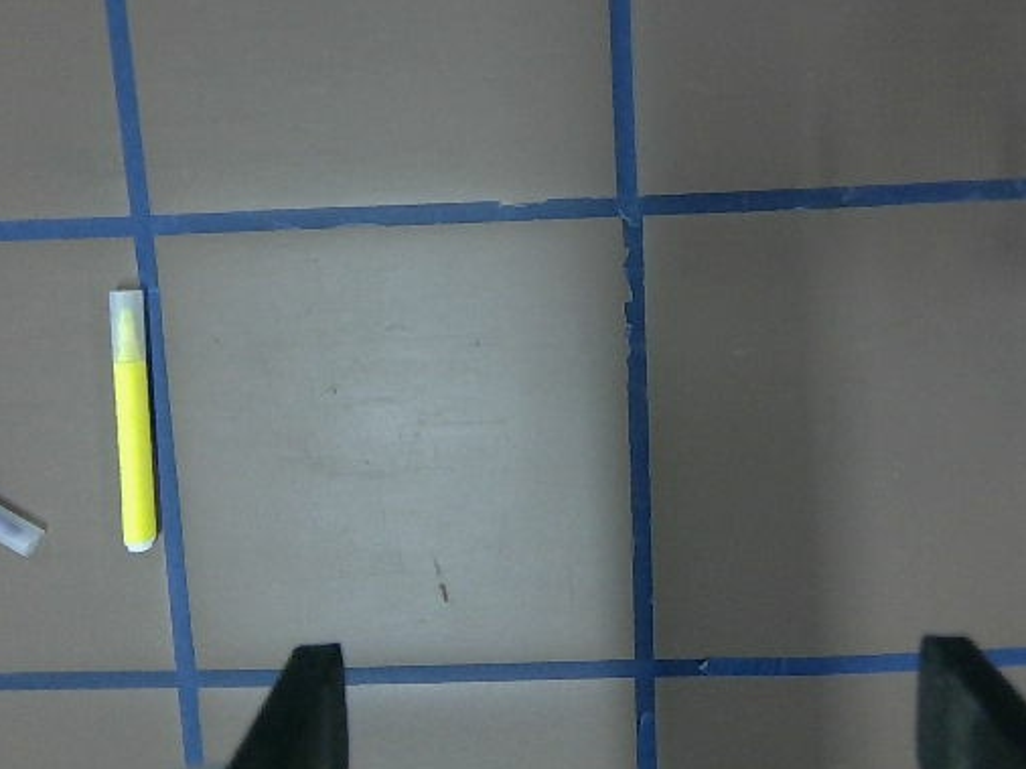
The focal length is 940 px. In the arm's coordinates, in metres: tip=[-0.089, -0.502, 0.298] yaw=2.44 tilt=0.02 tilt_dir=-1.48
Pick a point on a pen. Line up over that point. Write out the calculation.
Pen: at (126, 303)
Spot straight below the gripper: (589, 374)
Gap right in the image ≈ -0.227 m
Gap up in the image ≈ 0.040 m
Image right, in the arm's axes = (cos(yaw), sin(yaw)) = (cos(2.44), sin(2.44)) = (-0.764, 0.645)
Image up, in the arm's axes = (-sin(yaw), cos(yaw)) = (-0.645, -0.764)
Move = gap right × image right + gap up × image up = -0.227 × (-0.764, 0.645) + 0.040 × (-0.645, -0.764) = (0.148, -0.177) m
Target = tip + move = (-0.089, -0.502) + (0.148, -0.177) = (0.059, -0.679) m
Distance to move = √(0.148² + (-0.177)²) = 0.231 m
Lined up before moving (within 0.02 m)? 0.231 ≥ 0.02, so no
